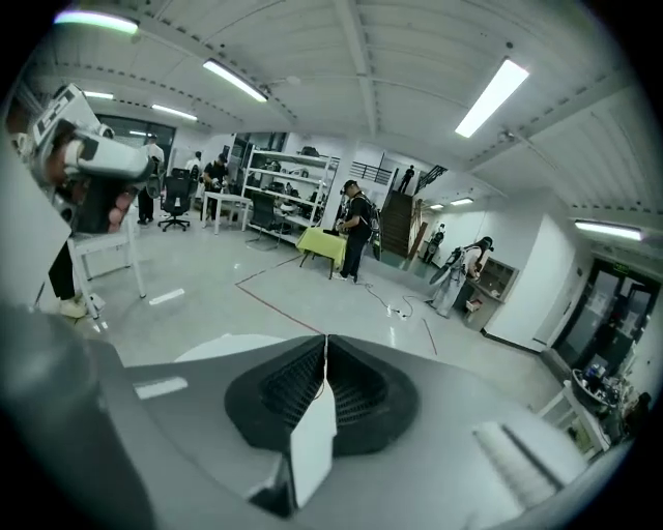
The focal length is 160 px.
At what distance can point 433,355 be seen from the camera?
4.209 ft

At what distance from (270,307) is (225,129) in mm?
5183

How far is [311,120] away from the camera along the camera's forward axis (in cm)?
255.6

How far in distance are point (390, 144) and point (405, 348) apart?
3.12m

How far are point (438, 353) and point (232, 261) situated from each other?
2.67m

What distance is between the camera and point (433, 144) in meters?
2.02

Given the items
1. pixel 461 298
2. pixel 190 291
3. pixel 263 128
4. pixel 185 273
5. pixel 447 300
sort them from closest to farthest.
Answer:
pixel 190 291
pixel 185 273
pixel 447 300
pixel 461 298
pixel 263 128

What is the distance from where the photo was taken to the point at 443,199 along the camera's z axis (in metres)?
3.89

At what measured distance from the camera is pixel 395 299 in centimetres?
222.6

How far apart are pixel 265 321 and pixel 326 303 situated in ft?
2.27

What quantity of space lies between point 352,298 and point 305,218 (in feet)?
6.31

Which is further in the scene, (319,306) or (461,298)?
(461,298)

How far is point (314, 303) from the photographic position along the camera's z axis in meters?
1.62

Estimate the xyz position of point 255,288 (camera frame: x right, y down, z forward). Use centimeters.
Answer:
(-78.6, 28.1, 155.4)

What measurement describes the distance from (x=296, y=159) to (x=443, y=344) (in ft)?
11.97

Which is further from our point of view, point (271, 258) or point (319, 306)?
point (271, 258)

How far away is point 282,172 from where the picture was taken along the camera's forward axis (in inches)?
110.75

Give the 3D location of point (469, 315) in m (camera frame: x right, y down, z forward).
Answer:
(2.298, 0.883, 2.013)

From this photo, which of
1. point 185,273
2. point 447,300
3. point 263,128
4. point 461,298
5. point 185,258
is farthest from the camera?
point 263,128

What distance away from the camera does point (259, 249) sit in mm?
2462

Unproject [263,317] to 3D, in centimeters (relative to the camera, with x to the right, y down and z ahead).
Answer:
(-56.4, 47.3, 123.7)

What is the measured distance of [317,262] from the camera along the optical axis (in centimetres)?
270.9
